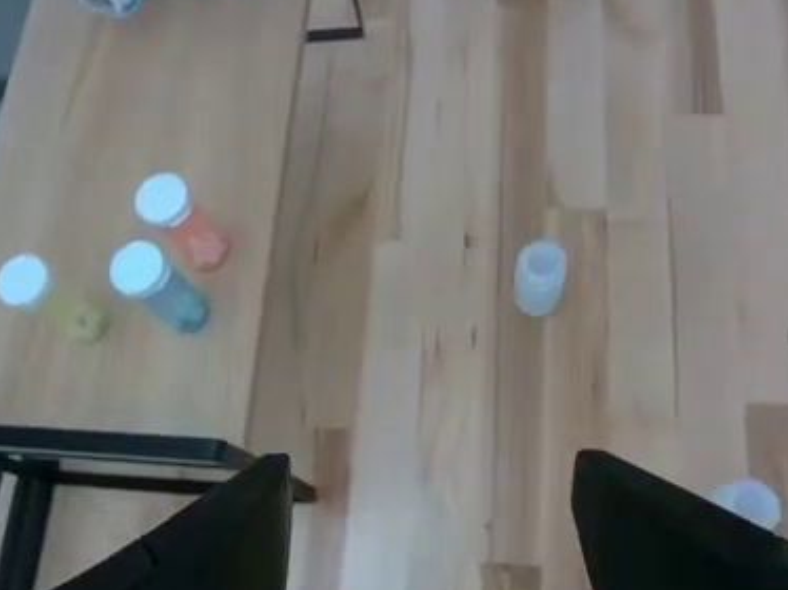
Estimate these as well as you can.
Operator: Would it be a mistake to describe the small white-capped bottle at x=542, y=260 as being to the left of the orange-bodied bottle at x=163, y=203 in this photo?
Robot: yes
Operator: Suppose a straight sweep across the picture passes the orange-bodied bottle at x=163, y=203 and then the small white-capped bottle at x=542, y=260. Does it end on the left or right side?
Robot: right
